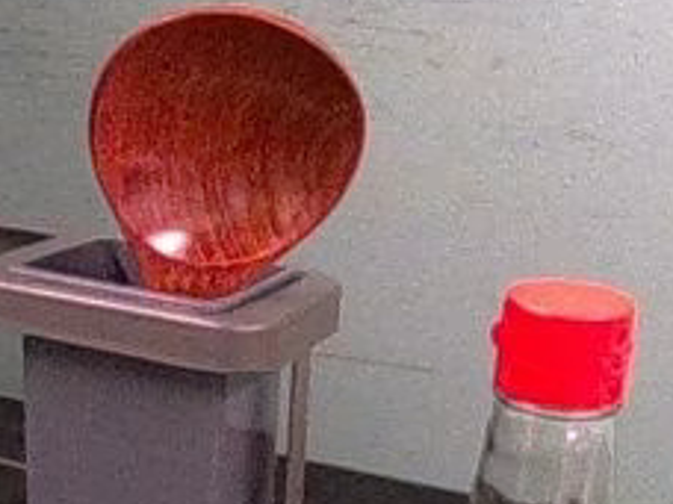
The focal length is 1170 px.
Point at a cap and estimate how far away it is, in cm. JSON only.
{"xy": [562, 334], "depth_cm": 22.5}
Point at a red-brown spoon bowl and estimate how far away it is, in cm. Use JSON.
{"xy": [228, 113], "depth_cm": 26.5}
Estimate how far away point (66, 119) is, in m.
0.933
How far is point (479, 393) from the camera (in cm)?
85.7
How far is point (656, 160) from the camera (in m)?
0.759
